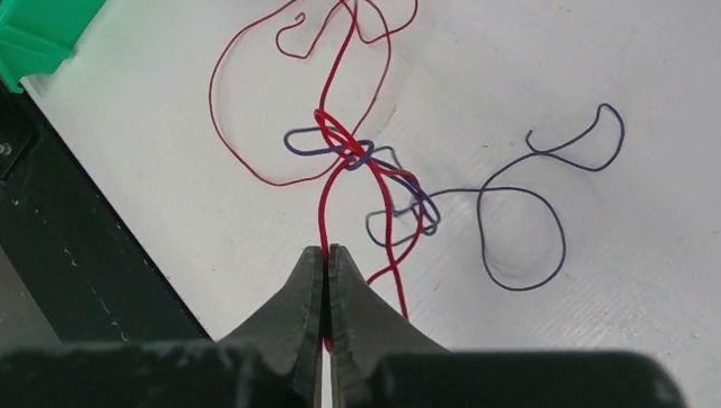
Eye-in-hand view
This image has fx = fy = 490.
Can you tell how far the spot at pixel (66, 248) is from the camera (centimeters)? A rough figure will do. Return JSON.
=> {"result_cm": 45}
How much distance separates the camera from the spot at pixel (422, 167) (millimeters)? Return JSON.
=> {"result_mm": 349}
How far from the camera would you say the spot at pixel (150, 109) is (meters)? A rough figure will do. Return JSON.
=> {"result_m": 0.43}
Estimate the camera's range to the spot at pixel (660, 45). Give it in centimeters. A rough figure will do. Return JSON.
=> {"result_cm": 31}
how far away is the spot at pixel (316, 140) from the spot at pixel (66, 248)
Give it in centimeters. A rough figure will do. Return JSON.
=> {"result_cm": 28}
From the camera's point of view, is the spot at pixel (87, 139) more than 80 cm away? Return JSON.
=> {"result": false}
